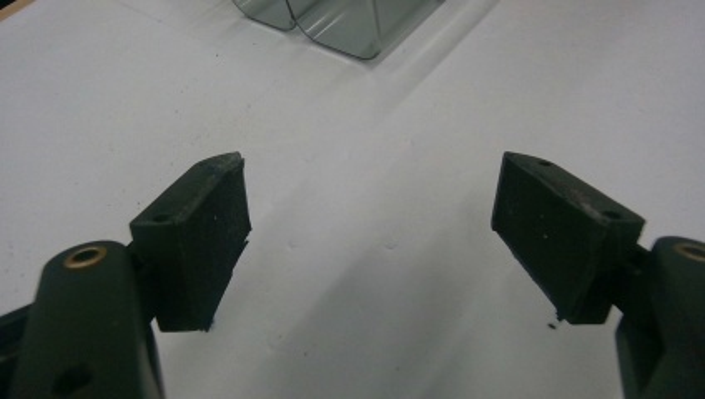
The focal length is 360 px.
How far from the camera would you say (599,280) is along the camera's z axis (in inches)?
2.91

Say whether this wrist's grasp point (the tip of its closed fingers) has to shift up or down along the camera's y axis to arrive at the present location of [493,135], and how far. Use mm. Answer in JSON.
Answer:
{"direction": "up", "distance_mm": 21}

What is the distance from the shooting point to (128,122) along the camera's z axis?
19.4 centimetres

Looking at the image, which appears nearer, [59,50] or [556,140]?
[556,140]

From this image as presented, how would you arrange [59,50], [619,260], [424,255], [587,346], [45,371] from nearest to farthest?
1. [45,371]
2. [619,260]
3. [587,346]
4. [424,255]
5. [59,50]

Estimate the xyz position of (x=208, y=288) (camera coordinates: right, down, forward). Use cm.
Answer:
(-3.3, 2.0, 8.3)

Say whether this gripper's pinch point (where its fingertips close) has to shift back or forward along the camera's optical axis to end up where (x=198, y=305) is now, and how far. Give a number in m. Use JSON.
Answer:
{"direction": "back", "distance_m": 0.030}

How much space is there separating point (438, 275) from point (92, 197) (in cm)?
16.1

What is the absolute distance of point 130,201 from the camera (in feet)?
0.533

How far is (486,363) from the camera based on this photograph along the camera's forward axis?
103mm

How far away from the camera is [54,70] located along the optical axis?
0.786ft

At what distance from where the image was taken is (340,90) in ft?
0.576

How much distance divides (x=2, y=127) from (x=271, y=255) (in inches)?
8.13

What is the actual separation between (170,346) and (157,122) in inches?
4.74

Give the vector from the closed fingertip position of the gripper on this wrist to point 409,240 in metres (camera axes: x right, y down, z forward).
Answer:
(0.015, 0.019, 0.020)

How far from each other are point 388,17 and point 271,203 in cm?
12.4

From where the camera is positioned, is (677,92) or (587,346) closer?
(587,346)

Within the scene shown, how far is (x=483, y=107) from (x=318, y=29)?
0.106 meters

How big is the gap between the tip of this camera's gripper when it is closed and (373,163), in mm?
42

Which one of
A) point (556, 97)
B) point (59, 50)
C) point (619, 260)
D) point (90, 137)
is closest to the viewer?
point (619, 260)

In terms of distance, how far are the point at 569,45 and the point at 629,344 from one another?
0.472ft

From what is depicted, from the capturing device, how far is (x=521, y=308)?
109 millimetres

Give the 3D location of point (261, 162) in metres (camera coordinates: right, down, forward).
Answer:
(-0.041, -0.017, 0.161)

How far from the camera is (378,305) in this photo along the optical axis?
0.386 ft

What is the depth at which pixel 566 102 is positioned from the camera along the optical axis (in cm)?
14.7

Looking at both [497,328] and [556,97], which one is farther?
[556,97]

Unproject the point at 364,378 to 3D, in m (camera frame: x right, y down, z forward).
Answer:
(0.003, 0.053, 0.107)
